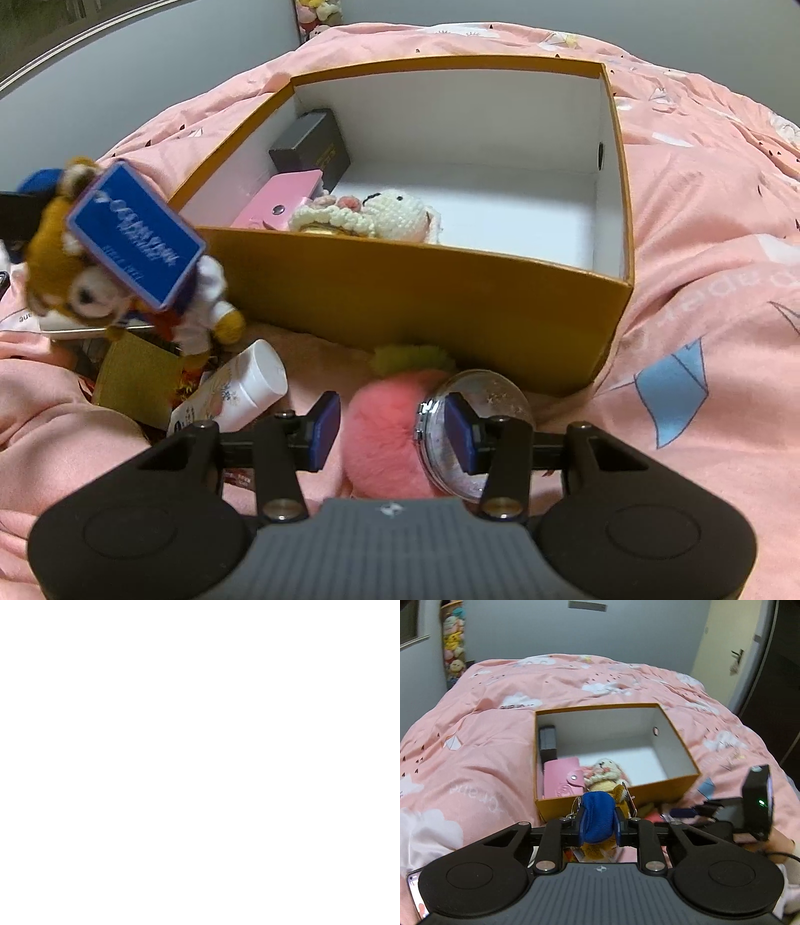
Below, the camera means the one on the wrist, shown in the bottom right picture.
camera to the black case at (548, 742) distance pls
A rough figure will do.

38 cm

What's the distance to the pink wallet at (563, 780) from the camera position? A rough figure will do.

35 cm

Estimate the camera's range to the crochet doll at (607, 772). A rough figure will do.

35 cm

